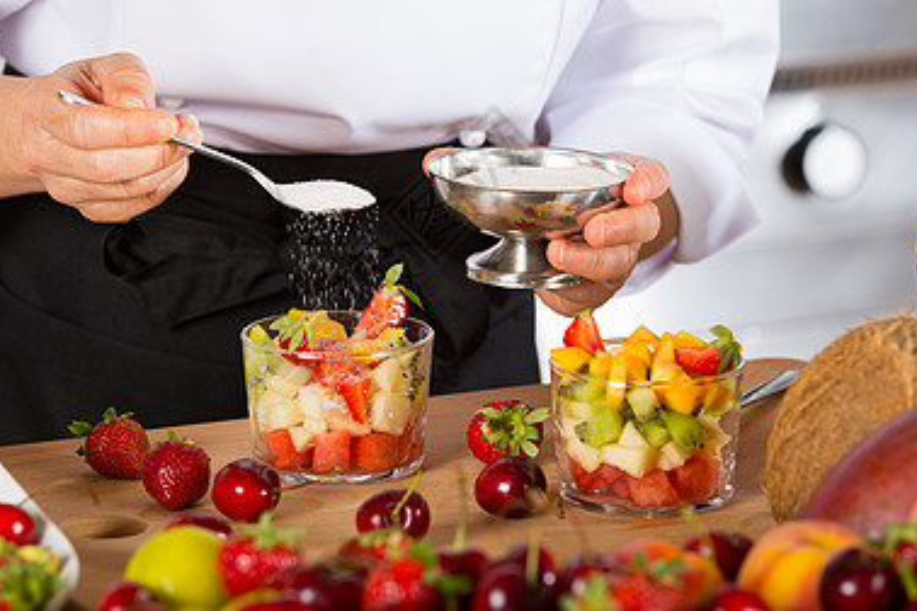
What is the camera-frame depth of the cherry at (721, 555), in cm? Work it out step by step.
Opposite edges: (688, 539), (736, 574)
Real span across the line of sight: about 2.2 cm
Span in pixels = sqrt((736 - 688)^2 + (574 - 539)^2) = 59 px
Focal length: about 2390 px
Depth = focal length * real span / span in pixels = 2390 * 2.2 / 59 = 89.1 cm
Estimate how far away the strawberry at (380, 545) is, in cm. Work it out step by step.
Opposite edges: (339, 556), (413, 538)
Real span across the line of sight: about 2.8 cm
Span in pixels = sqrt((413 - 339)^2 + (556 - 538)^2) = 76 px
Depth = focal length * real span / span in pixels = 2390 * 2.8 / 76 = 88.1 cm
